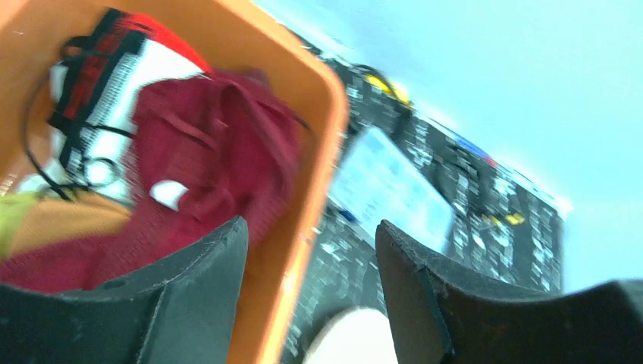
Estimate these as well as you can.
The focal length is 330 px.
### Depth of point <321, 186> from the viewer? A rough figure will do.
329 mm

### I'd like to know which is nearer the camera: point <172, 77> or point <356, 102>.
Point <172, 77>

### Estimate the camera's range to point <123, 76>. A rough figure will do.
233 mm

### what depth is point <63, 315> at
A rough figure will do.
45 mm

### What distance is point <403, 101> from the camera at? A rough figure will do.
585 mm

